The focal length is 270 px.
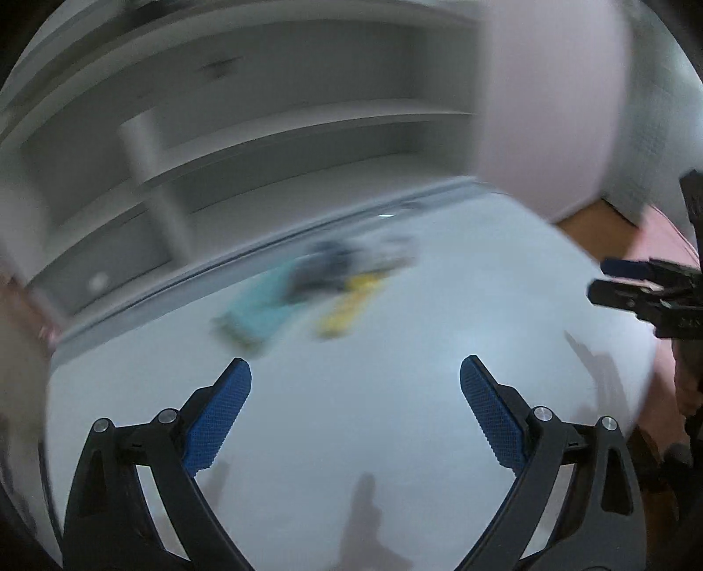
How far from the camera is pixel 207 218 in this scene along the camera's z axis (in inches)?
14.14

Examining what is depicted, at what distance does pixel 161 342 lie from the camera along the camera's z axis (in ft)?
0.687

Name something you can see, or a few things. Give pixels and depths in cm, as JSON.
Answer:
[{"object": "teal wrapper", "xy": [257, 310], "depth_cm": 23.8}, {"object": "white table", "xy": [352, 417], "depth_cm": 16.9}, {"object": "yellow wrapper", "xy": [349, 305], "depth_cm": 23.8}, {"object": "white wall panel", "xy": [549, 110], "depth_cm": 68.5}]

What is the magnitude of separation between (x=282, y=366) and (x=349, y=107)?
35.0 cm

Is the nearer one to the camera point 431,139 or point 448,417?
point 448,417

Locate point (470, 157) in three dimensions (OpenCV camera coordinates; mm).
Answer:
(215, -235, 420)

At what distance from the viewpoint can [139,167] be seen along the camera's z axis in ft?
0.650

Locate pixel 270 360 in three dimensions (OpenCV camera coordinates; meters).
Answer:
(-0.065, 0.059, 0.202)

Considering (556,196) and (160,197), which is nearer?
(160,197)

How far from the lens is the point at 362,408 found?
0.174 metres

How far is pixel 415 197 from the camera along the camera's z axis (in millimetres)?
376

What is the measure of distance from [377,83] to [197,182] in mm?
361

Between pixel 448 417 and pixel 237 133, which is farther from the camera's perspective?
pixel 237 133

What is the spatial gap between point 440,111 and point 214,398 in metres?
0.446

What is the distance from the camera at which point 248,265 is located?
280mm

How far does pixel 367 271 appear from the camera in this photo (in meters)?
0.269

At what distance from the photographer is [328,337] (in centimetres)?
21.6

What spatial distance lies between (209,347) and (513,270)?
1.048 ft
